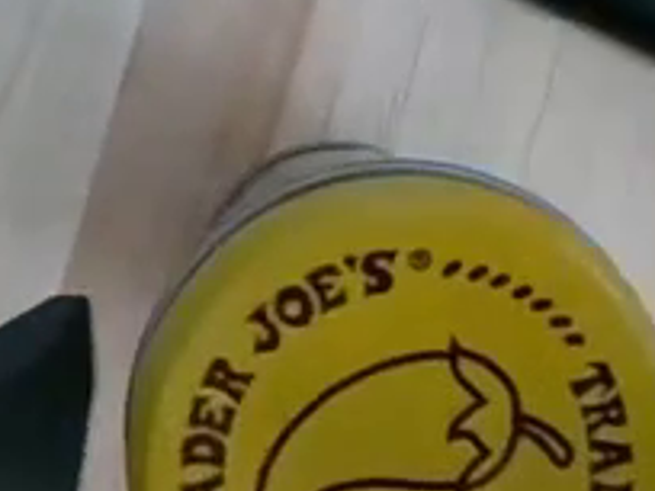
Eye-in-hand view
Okay, the surface at [422, 210] versus the surface at [107, 206]: which one's closer to the camera?
Answer:
the surface at [422, 210]
What's the distance from my viewpoint to the surface at [110, 450]? Roughly is fine.
Answer:
approx. 8 in
Distance of the surface at [621, 418] from the lens? Roughly is fine.
Answer:
approx. 3 in
Along the viewing direction, how far away is the surface at [110, 242]? Roughly is fine.
Answer:
approx. 8 in
What's the straight distance from the surface at [621, 418] over to the surface at [422, 210]? Roughly is fine.
Answer:
approx. 1 in
How far off is the surface at [444, 203] from whoever took this picture? Roughly is fine.
Answer:
approx. 3 in
